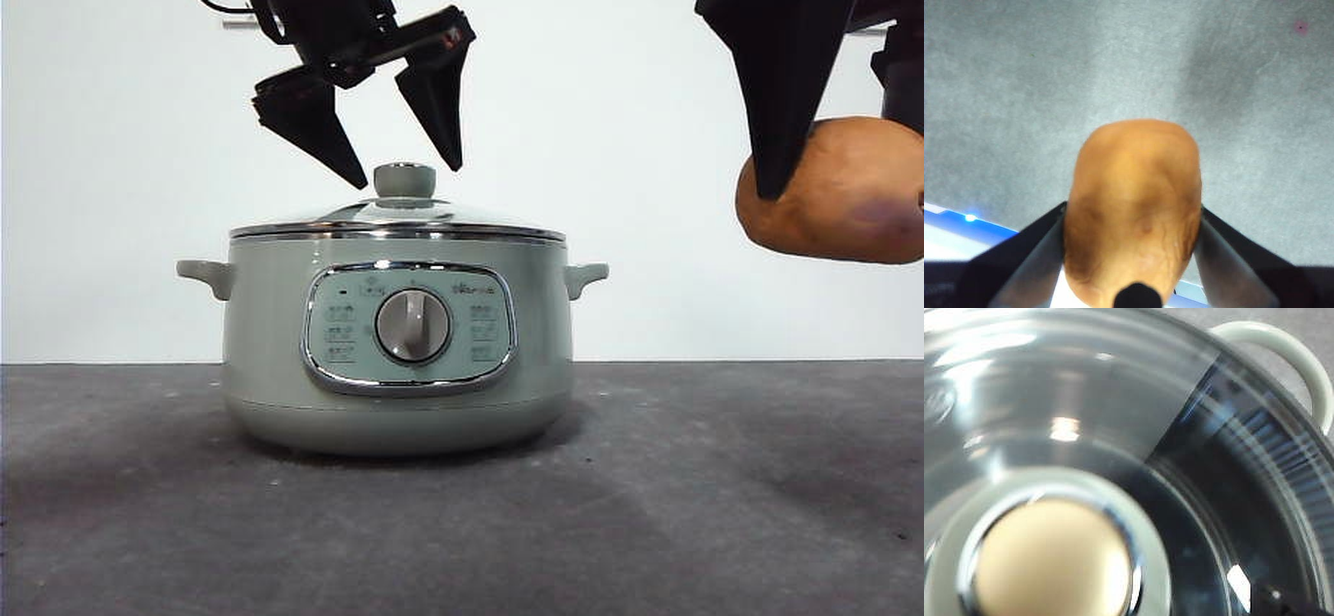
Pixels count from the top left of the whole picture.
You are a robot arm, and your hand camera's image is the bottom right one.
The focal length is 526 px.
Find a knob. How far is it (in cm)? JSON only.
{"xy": [1054, 609], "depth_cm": 12.5}
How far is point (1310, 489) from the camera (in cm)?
20.6
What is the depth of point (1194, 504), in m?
0.241
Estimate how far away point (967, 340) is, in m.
0.208
